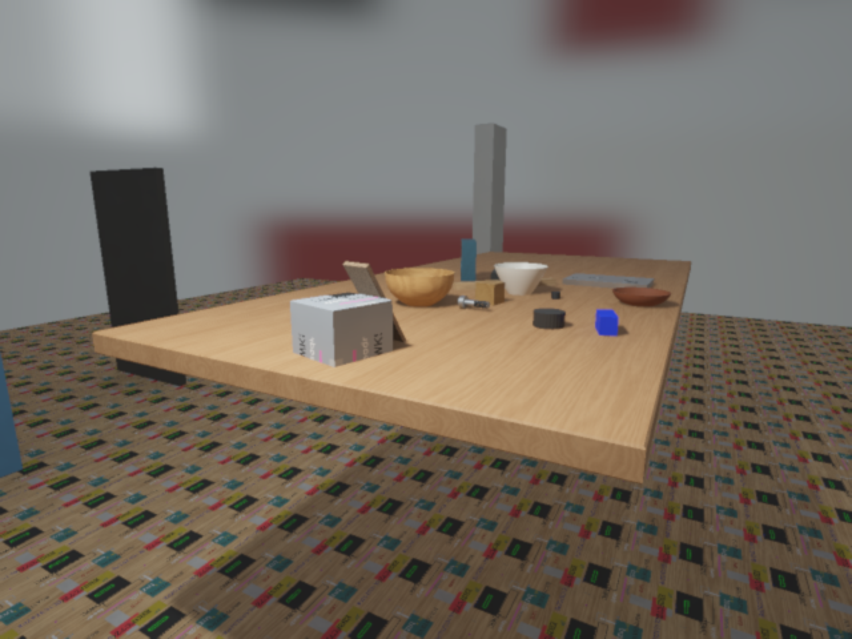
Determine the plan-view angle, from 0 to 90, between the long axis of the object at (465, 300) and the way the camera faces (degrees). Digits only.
57
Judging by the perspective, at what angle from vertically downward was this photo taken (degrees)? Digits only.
77
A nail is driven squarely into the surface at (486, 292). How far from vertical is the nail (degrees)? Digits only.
90
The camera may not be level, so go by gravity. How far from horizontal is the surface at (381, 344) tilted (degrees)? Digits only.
90
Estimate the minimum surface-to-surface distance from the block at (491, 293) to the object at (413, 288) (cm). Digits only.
4.1
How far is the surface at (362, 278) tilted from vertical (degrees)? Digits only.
30
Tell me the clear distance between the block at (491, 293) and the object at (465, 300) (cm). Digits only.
4.2
